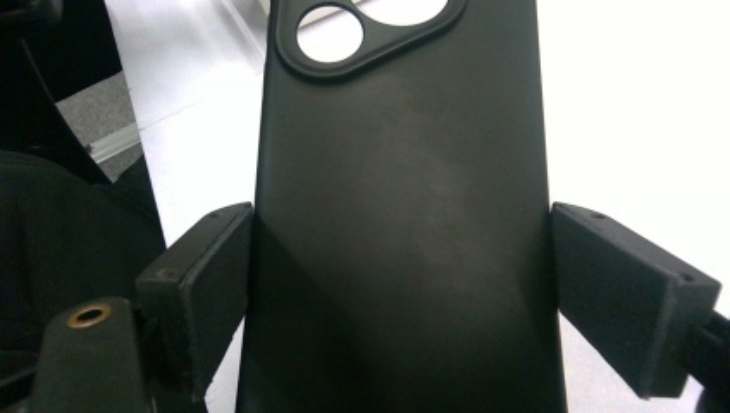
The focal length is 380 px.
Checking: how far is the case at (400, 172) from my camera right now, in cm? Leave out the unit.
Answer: 8.5
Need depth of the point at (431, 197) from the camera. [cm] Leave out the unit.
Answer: 8.4
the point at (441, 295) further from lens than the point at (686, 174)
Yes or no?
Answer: No.
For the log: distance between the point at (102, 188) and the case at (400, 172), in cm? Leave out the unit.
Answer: 29.7
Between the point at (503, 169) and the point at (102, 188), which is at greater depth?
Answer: point at (102, 188)
